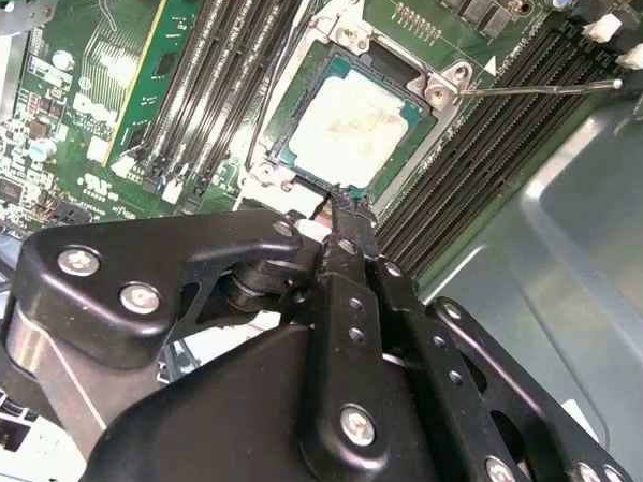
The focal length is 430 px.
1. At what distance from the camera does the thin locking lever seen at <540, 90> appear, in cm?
18.3 cm.
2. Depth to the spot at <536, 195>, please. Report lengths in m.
0.208 m.
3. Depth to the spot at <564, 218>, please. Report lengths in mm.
188 mm.
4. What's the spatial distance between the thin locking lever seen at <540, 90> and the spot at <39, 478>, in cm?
30.5 cm.
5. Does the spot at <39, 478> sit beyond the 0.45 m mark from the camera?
Nope.
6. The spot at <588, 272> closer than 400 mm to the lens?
Yep.
